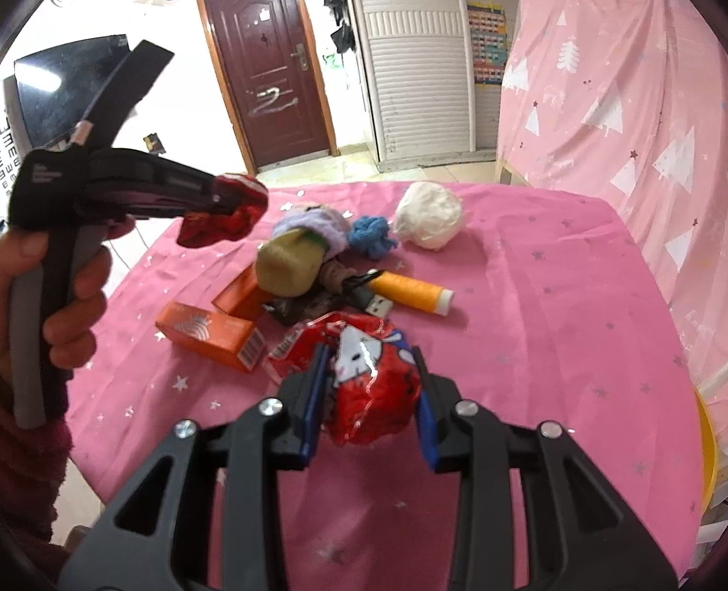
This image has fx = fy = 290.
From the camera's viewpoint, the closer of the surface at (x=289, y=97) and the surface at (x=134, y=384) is the surface at (x=134, y=384).
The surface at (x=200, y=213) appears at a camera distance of 0.6 feet.
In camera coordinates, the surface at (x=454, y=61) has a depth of 4.6 feet.
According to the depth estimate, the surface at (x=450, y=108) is 5.5 feet from the camera.
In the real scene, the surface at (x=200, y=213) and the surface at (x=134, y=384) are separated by 0.5 feet, point to point.
